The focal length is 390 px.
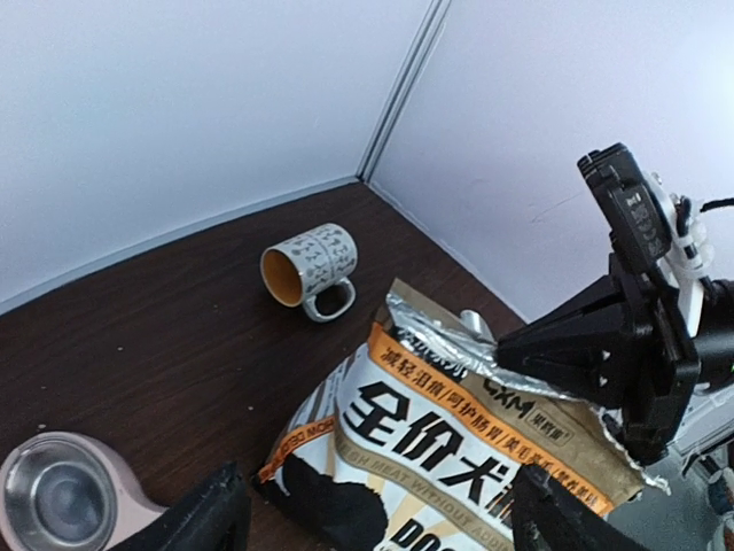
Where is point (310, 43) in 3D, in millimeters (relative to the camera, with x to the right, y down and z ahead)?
(-103, -376, 510)

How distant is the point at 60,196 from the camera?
1.183ft

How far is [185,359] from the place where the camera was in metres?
0.426

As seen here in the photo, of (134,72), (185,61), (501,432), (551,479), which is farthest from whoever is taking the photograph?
(185,61)

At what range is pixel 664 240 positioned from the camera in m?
0.130

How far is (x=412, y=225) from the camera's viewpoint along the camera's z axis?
80.9cm

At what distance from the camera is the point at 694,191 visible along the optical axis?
1.621 feet

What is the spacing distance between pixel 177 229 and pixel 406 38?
56.0 cm

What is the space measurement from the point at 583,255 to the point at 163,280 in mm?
722

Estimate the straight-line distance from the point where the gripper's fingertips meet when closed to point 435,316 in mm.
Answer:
142

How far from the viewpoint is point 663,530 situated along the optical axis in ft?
1.565

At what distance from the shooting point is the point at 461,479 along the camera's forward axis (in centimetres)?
24.8

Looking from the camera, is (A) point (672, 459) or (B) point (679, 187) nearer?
(B) point (679, 187)

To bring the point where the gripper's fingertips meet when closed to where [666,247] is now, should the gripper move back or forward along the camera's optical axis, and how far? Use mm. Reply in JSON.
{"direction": "forward", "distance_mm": 39}

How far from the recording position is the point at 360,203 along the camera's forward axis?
2.613 feet

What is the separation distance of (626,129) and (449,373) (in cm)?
58.6

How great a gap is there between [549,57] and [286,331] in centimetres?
64.0

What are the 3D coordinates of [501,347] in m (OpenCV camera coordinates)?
(0.071, 0.034, 0.212)

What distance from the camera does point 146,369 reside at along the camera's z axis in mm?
395

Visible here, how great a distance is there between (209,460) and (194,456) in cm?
1.7

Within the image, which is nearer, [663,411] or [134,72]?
[663,411]

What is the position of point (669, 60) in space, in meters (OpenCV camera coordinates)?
(0.482, -0.374, 0.434)

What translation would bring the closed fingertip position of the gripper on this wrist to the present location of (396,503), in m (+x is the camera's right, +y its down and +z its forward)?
(0.013, 0.109, 0.166)

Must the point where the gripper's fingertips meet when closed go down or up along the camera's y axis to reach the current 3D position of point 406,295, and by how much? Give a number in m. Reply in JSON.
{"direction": "up", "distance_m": 0.048}

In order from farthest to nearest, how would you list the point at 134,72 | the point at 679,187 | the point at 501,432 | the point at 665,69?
the point at 679,187
the point at 665,69
the point at 134,72
the point at 501,432

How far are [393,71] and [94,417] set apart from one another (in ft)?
2.554

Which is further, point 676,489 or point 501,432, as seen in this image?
point 676,489
